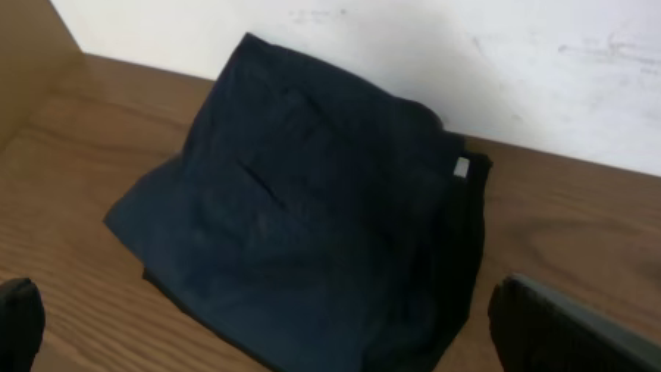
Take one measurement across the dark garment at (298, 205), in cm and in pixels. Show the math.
True size ~ 29.2 cm
Opposite edges: (190, 133), (465, 316)
Size in pixels = sqrt((465 - 190)**2 + (316 - 133)**2) = 330 px
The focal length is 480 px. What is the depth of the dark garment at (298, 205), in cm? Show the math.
Depth = focal length * true size / size in pixels = 480 * 29.2 / 330 = 42.5 cm
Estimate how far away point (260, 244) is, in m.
0.414
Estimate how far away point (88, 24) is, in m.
0.637
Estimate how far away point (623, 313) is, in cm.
39.7
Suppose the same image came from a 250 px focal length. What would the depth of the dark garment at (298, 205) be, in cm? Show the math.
Depth = focal length * true size / size in pixels = 250 * 29.2 / 330 = 22.1 cm
